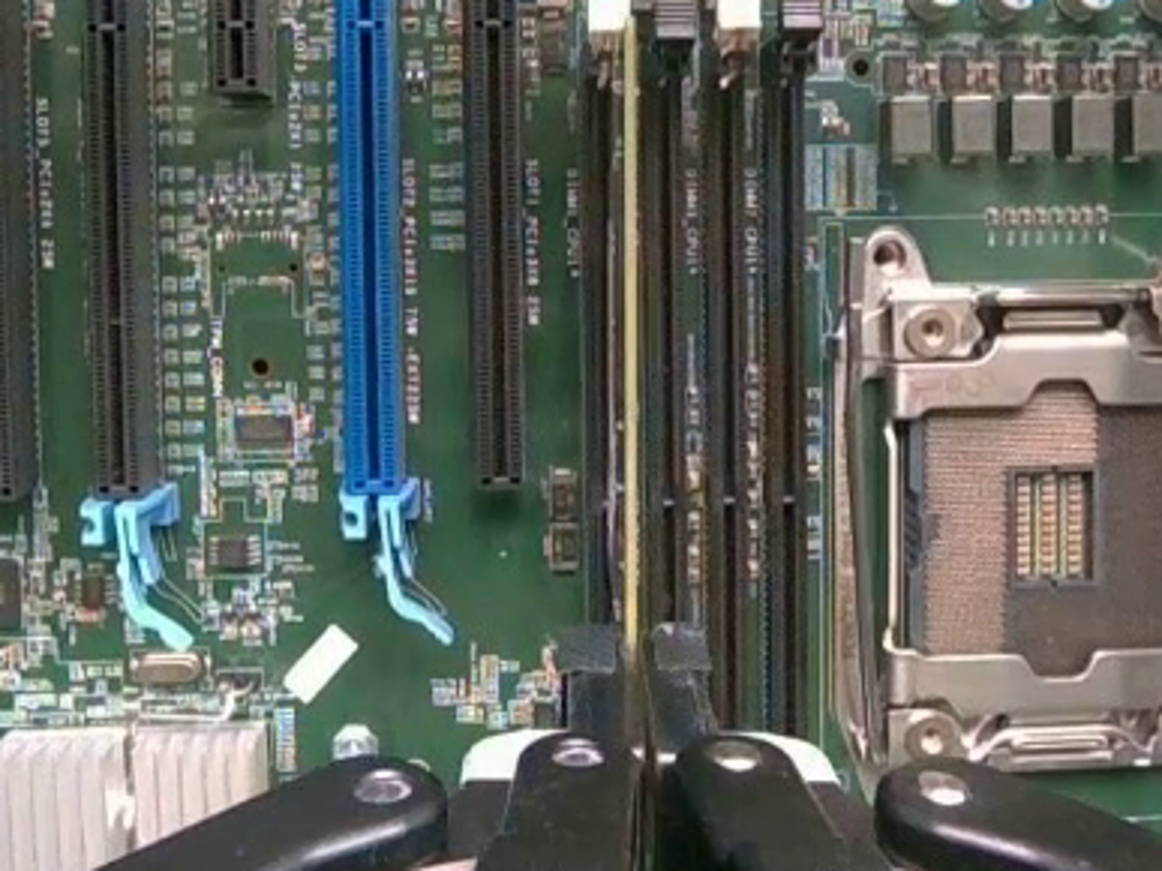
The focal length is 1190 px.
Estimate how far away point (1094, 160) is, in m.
0.204
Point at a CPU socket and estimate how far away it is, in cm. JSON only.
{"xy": [1052, 443], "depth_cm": 20.2}
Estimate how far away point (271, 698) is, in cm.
20.0
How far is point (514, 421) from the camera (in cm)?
19.6
